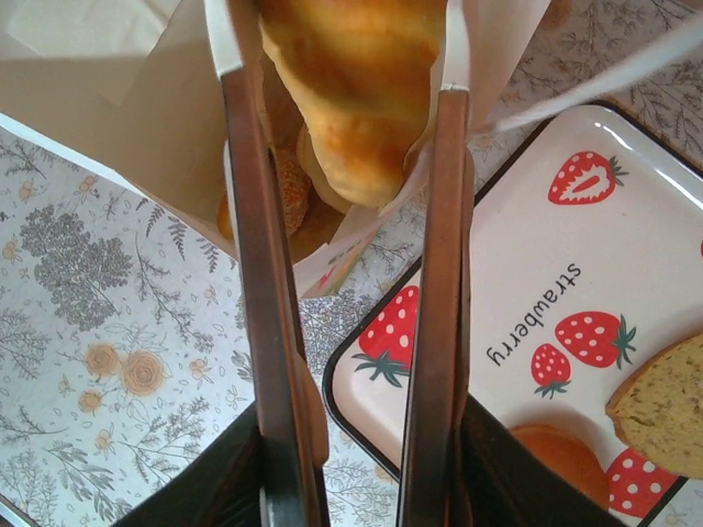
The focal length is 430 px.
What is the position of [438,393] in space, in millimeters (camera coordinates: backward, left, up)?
(-79, -16, -23)

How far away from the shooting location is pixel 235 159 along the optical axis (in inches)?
3.52

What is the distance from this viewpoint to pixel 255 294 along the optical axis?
0.084 metres

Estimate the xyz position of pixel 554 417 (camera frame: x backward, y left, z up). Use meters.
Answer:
(-0.349, -0.165, -0.123)

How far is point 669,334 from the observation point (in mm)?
350

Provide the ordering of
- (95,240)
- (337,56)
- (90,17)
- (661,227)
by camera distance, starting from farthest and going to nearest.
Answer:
(95,240) → (661,227) → (90,17) → (337,56)

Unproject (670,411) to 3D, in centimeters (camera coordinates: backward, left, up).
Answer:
(-31.8, -23.8, -10.8)

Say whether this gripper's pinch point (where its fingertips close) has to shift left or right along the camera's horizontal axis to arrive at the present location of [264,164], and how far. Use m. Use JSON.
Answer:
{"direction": "left", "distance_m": 0.021}

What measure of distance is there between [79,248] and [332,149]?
0.367 m

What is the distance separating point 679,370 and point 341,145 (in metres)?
0.336

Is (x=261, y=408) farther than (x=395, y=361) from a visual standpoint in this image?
No

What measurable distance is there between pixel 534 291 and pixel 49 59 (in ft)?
1.140

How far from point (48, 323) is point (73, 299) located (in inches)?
1.25

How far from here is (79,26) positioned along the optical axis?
0.480 feet

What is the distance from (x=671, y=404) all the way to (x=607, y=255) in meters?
0.123

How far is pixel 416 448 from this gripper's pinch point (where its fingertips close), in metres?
0.021

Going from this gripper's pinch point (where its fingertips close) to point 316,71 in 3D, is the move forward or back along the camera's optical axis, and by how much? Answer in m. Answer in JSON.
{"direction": "forward", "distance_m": 0.029}

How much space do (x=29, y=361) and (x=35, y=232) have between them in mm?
122

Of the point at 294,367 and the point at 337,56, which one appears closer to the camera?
the point at 294,367

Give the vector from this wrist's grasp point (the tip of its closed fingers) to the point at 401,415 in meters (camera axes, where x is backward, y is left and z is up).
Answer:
(-0.263, -0.039, -0.092)

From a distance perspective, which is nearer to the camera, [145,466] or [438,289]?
[438,289]

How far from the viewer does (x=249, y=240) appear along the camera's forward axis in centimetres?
8.6

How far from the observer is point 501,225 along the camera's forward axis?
14.49 inches

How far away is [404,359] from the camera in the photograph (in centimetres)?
36.2

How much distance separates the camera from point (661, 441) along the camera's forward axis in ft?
1.028

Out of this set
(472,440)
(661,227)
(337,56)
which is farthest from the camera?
(661,227)

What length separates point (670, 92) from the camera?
37.2 cm
